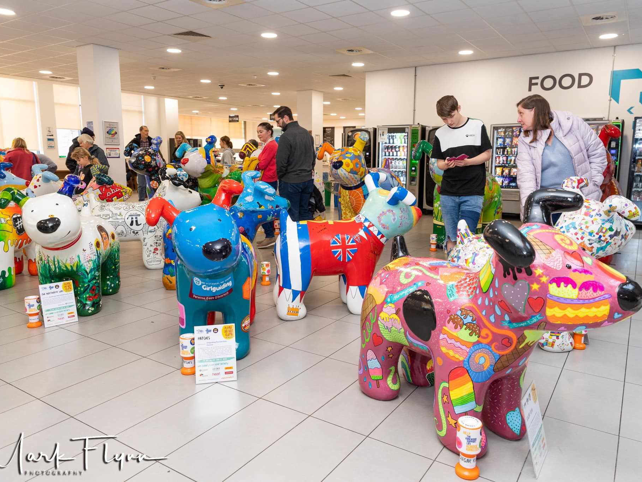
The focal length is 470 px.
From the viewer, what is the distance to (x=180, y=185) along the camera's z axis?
15.2 feet

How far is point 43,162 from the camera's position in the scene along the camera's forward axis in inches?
304

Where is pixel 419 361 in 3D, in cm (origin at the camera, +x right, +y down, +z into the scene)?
(53, 65, 253)

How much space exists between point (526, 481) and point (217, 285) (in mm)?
1721

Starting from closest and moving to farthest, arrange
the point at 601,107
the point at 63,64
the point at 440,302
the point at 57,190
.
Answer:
the point at 440,302, the point at 57,190, the point at 601,107, the point at 63,64

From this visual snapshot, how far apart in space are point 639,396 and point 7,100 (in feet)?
52.5

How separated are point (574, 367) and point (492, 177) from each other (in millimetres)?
3427

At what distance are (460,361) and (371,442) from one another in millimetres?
579

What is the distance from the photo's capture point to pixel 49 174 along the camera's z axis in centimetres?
484

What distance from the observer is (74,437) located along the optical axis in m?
2.11

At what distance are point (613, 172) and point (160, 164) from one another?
5986 mm

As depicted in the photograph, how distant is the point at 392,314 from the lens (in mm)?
2098

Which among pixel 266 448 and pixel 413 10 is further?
pixel 413 10

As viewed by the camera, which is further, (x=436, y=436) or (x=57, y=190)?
(x=57, y=190)

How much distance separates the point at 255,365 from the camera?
9.26 ft

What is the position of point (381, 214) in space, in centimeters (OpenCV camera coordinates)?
(45, -19, 345)

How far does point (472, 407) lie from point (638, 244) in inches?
238

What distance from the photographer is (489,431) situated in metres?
2.14

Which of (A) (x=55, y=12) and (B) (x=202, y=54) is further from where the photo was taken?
(B) (x=202, y=54)

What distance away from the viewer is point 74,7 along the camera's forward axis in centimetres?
600

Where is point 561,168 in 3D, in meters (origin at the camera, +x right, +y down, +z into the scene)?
(1.69, -0.51, 3.30)

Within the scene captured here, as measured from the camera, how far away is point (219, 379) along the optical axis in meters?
2.60

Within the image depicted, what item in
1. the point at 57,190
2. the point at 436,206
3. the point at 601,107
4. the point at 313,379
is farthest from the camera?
the point at 601,107
